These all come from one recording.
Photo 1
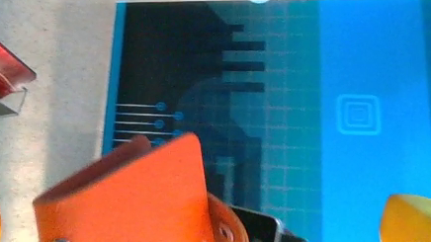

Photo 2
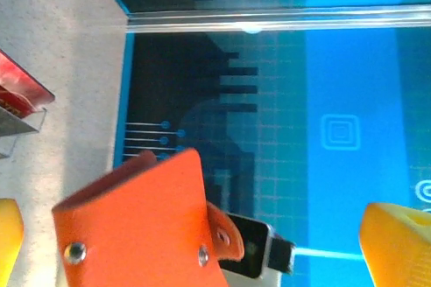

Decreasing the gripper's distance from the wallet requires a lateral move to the left.
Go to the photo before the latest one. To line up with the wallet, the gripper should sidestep left.
